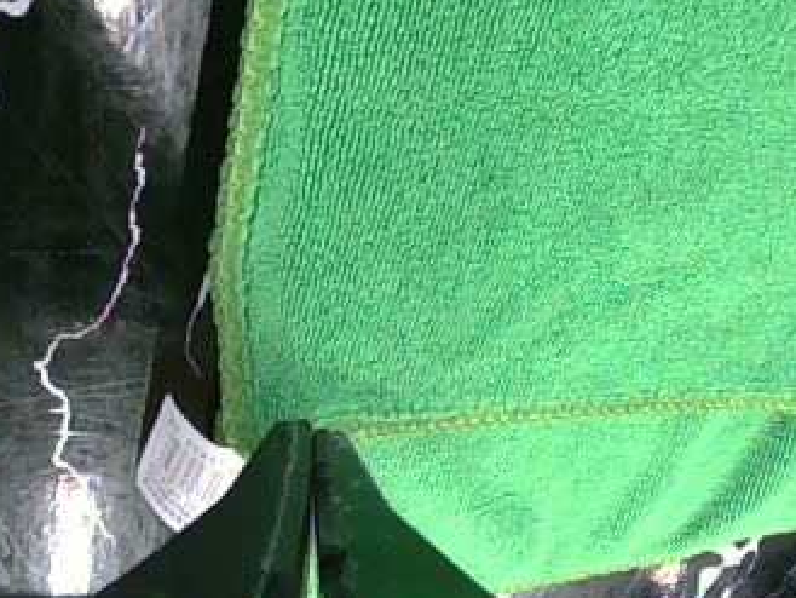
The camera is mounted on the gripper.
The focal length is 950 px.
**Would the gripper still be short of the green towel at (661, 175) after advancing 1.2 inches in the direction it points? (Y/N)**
Y

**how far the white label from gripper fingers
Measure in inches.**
1.0 inches

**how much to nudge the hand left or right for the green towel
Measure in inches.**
right by 2.4 inches

